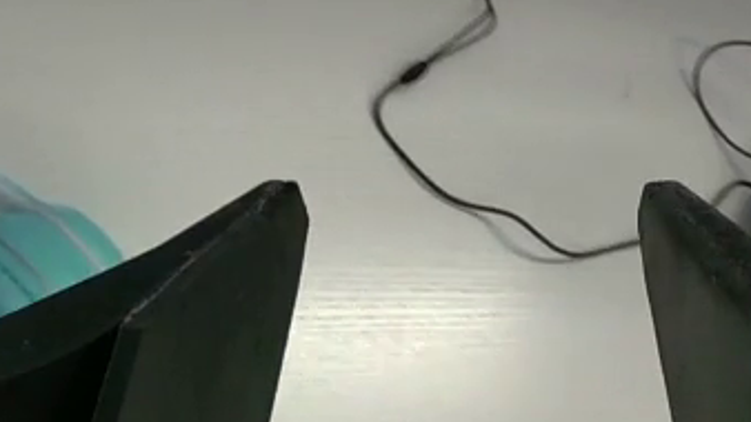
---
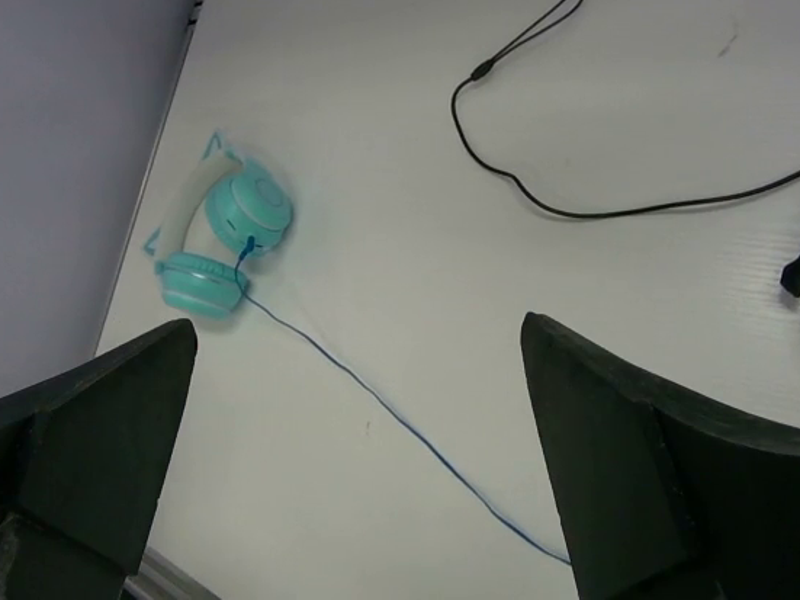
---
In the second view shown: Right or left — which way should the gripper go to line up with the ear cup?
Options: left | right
left
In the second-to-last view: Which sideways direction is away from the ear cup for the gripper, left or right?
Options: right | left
right
